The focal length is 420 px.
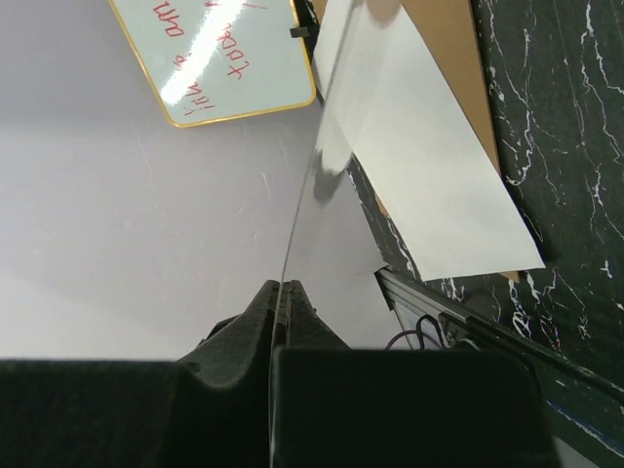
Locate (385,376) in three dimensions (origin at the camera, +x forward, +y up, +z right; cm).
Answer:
(3.2, -1.1, 0.6)

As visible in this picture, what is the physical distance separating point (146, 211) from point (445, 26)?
597mm

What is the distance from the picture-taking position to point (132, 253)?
2.545 feet

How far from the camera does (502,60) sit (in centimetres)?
34.0

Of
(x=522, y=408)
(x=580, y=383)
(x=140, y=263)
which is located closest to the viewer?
(x=522, y=408)

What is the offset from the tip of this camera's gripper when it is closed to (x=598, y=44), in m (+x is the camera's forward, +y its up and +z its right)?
(0.116, 0.137, 0.189)

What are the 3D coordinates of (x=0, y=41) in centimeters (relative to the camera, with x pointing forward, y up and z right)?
(65.7, 30.6, -49.6)

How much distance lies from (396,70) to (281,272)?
0.486 meters

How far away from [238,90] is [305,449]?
72.8 cm

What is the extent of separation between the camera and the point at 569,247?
1.197 feet

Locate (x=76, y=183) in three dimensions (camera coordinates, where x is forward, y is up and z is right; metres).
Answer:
(0.731, 0.088, -0.414)

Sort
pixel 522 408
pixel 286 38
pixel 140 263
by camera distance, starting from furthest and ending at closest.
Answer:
pixel 140 263 > pixel 286 38 > pixel 522 408

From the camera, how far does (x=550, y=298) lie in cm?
42.2

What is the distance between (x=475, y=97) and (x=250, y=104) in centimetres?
42.8

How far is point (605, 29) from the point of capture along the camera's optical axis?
0.842 ft

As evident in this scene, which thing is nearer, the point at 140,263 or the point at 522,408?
the point at 522,408

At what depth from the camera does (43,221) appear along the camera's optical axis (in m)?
0.724

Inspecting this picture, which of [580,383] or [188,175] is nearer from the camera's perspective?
[580,383]

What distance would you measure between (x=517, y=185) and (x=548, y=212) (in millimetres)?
37

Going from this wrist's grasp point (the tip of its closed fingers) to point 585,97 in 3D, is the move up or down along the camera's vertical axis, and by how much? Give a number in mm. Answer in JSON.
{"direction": "up", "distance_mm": 111}

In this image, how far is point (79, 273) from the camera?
75.4 cm

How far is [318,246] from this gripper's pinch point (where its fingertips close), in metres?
0.724

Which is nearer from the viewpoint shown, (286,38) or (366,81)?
(366,81)

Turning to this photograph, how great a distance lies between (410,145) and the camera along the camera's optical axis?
20.89 inches

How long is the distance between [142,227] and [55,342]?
265mm

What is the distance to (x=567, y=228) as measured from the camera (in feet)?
1.177

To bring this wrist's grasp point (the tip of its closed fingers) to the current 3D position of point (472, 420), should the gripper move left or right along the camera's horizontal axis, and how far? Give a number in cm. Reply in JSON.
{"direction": "right", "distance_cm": 2.3}
